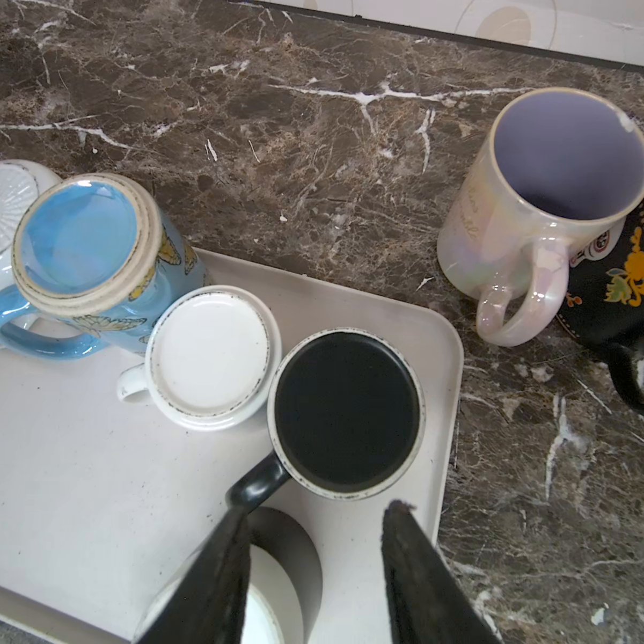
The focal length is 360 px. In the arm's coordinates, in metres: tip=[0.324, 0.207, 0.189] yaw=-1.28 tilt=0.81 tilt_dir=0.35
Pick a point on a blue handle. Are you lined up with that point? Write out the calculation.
Blue handle: at (7, 305)
Where the gripper would land, going straight down: (323, 494)
Gap right in the image ≈ -0.180 m
Gap up in the image ≈ 0.093 m
Image right, in the arm's axes = (cos(yaw), sin(yaw)) = (cos(-1.28), sin(-1.28)) = (0.287, -0.958)
Image up, in the arm's axes = (-sin(yaw), cos(yaw)) = (0.958, 0.287)
Move = gap right * image right + gap up * image up = -0.180 * (0.287, -0.958) + 0.093 * (0.958, 0.287) = (0.037, 0.199) m
Goal = tip + move = (0.324, 0.207) + (0.037, 0.199) = (0.361, 0.406) m
Length of the move = sqrt(0.037^2 + 0.199^2) = 0.202 m
Lined up (within 0.02 m)? 0.202 >= 0.02, so no
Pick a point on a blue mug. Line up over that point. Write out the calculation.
Blue mug: at (104, 260)
Where the gripper would land, going straight down: (323, 494)
Gap right in the image ≈ -0.114 m
Gap up in the image ≈ 0.107 m
Image right, in the arm's axes = (cos(yaw), sin(yaw)) = (cos(-1.28), sin(-1.28)) = (0.287, -0.958)
Image up, in the arm's axes = (-sin(yaw), cos(yaw)) = (0.958, 0.287)
Move = gap right * image right + gap up * image up = -0.114 * (0.287, -0.958) + 0.107 * (0.958, 0.287) = (0.070, 0.140) m
Goal = tip + move = (0.324, 0.207) + (0.070, 0.140) = (0.394, 0.347) m
Length of the move = sqrt(0.070^2 + 0.140^2) = 0.157 m
Lined up before moving (within 0.02 m)? 0.157 >= 0.02, so no
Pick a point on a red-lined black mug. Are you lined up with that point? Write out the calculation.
Red-lined black mug: at (641, 296)
Where the gripper would land, going straight down: (323, 494)
Gap right in the image ≈ 0.188 m
Gap up in the image ≈ 0.099 m
Image right, in the arm's axes = (cos(yaw), sin(yaw)) = (cos(-1.28), sin(-1.28)) = (0.287, -0.958)
Image up, in the arm's axes = (-sin(yaw), cos(yaw)) = (0.958, 0.287)
Move = gap right * image right + gap up * image up = 0.188 * (0.287, -0.958) + 0.099 * (0.958, 0.287) = (0.149, -0.152) m
Goal = tip + move = (0.324, 0.207) + (0.149, -0.152) = (0.473, 0.055) m
Length of the move = sqrt(0.149^2 + (-0.152)^2) = 0.213 m
Lined up (within 0.02 m)? 0.213 >= 0.02, so no
